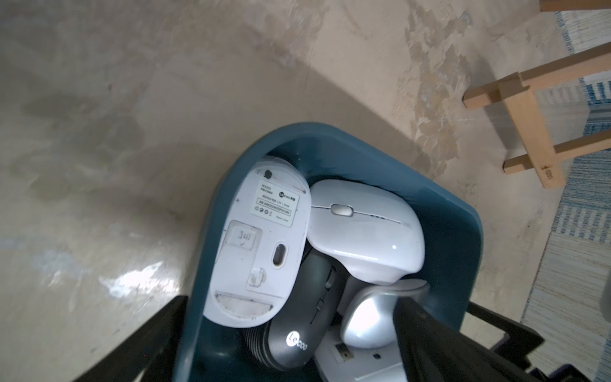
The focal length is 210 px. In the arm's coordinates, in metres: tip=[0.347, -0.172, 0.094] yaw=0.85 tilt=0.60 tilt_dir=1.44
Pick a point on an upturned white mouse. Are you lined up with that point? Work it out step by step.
Upturned white mouse: at (261, 244)
Where the gripper would land if it went straight down: (271, 276)
Offset right in the picture ≈ -0.005 m
Offset up in the picture ≈ 0.017 m
Picture right, in the arm's axes = (cos(yaw), sin(yaw)) = (cos(0.85), sin(0.85)) = (0.660, 0.751)
Picture up, in the arm's axes = (-sin(yaw), cos(yaw)) = (-0.751, 0.660)
Move = offset right × picture right + offset up × picture up = -0.005 × (0.660, 0.751) + 0.017 × (-0.751, 0.660) = (-0.016, 0.007) m
New position = tip + move = (0.347, -0.172) + (-0.016, 0.007) = (0.331, -0.165) m
Distance to move = √((-0.016)² + 0.007²) = 0.017 m
Lined up (within 0.02 m)? 0.017 < 0.02, so yes
